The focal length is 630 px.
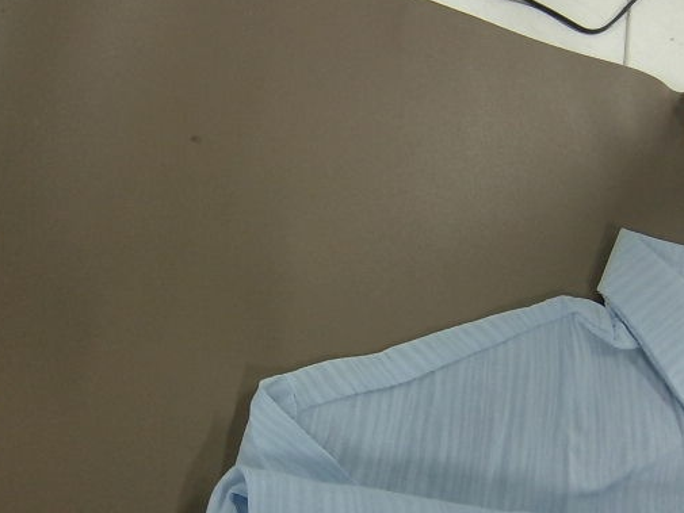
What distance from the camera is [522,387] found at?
0.282 metres

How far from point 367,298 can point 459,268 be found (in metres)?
0.047

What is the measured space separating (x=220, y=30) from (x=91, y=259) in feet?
0.404

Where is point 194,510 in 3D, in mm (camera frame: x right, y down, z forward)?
(-55, 94, 230)

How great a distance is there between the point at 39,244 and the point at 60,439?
7.5cm

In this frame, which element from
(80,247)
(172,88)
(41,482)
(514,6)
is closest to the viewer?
(41,482)

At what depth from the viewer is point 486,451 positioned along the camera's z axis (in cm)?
26.9

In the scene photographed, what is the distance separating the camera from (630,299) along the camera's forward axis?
1.002 ft

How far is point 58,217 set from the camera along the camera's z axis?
0.245 m

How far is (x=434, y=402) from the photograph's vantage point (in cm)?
26.9

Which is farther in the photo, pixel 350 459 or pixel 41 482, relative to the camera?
pixel 350 459

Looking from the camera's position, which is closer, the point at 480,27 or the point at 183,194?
the point at 183,194

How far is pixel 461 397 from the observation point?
0.273 metres

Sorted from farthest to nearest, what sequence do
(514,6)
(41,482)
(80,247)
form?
(514,6)
(80,247)
(41,482)

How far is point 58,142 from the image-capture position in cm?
25.4

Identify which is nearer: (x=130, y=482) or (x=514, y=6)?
(x=130, y=482)

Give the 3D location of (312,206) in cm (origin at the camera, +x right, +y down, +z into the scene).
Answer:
(-1.3, -2.2, 27.9)

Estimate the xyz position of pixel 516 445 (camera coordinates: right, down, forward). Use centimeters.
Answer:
(7.4, 8.1, 27.3)

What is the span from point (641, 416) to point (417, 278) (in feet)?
0.398

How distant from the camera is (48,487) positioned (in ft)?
0.714

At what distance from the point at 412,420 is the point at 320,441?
40mm

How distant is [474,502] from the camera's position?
0.262 meters

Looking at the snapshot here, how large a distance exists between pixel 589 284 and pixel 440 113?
110 mm
